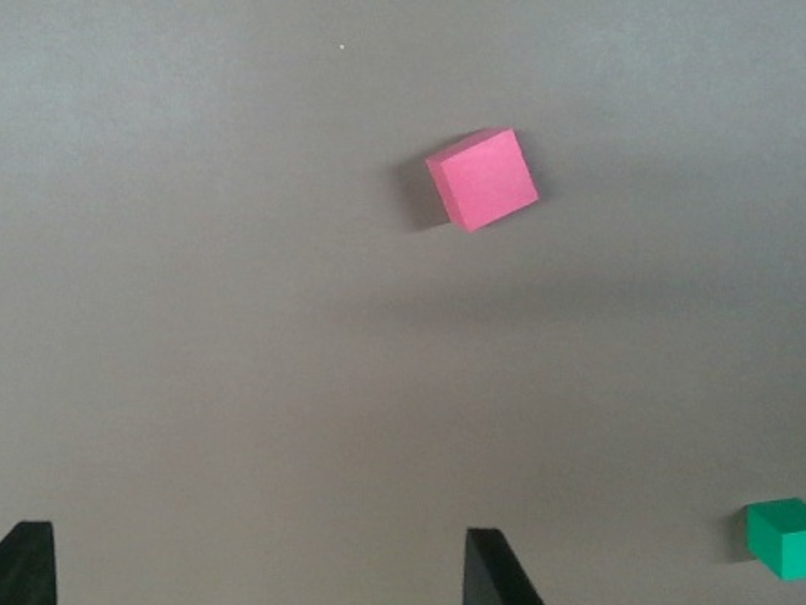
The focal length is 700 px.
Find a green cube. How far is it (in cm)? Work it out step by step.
Pixel: (792, 537)
Endpoints: (792, 499), (792, 578)
Size in pixels = 578 - 499 = 79 px
True size ≈ 7.3 cm
Distance = focal length × true size / size in pixels = 700 × 7.3 / 79 = 64.7 cm
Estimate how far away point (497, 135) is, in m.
0.521
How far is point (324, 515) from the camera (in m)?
0.661
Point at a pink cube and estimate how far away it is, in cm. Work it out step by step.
Pixel: (484, 182)
Endpoints: (442, 197), (522, 159)
Size in pixels = √((522 - 442)² + (197 - 159)²) = 89 px
True size ≈ 6.5 cm
Distance = focal length × true size / size in pixels = 700 × 6.5 / 89 = 51.1 cm
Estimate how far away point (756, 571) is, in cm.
68.1
